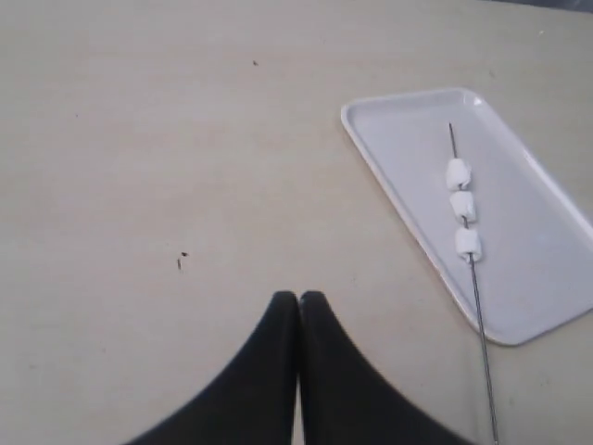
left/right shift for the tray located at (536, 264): Right: 0.208 m.
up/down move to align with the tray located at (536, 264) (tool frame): Down: 0.120 m.
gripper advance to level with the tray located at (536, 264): 0.255 m.
